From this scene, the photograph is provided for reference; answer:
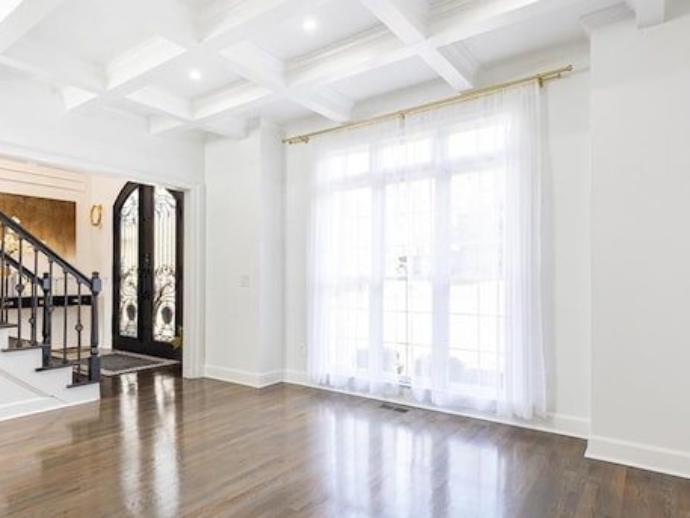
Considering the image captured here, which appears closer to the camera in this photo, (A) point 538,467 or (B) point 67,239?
(A) point 538,467

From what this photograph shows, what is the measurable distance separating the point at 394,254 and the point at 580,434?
2.17 meters

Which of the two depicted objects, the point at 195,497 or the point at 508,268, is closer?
the point at 195,497

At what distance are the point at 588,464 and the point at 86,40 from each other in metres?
4.74

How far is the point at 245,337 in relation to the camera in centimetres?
525

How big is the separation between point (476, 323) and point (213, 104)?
3.33m

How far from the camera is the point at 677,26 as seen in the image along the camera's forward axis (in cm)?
291

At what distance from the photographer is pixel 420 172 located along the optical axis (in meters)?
4.27

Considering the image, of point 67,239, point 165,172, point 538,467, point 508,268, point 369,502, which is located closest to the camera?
point 369,502

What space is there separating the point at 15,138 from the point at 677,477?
574 cm

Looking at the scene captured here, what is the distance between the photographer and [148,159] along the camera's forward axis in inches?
204

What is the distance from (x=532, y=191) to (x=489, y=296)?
92 cm

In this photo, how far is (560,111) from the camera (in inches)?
142

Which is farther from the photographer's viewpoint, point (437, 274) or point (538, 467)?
point (437, 274)

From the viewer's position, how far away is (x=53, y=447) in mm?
3223

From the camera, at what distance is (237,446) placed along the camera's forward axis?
3.27 m

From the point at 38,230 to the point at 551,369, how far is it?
763 cm

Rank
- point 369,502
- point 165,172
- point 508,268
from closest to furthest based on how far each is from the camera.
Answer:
point 369,502, point 508,268, point 165,172

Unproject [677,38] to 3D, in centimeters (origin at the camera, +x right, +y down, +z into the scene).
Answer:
(211, -139, 291)

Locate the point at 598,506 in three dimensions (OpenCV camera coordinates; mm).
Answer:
(1361, 1330, 2383)

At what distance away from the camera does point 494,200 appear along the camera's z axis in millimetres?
3816

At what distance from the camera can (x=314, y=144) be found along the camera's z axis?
512cm

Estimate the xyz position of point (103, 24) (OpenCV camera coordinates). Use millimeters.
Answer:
(-1765, -1707, 3370)
